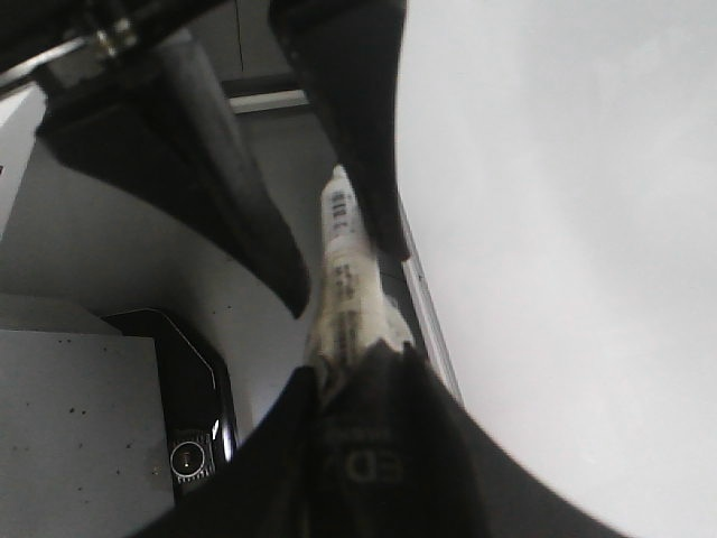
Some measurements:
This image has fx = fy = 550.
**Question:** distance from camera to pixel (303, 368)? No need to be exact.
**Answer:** approximately 12 cm

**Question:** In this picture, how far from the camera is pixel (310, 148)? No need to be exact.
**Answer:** approximately 112 cm

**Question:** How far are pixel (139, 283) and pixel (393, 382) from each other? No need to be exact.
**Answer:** approximately 98 cm

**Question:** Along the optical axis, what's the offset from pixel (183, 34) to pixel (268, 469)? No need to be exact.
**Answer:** approximately -3 cm

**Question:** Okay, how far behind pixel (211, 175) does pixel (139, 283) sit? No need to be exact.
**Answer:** approximately 88 cm

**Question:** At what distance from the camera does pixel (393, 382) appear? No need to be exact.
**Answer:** approximately 10 cm

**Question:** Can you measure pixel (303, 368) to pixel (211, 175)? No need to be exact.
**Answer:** approximately 5 cm

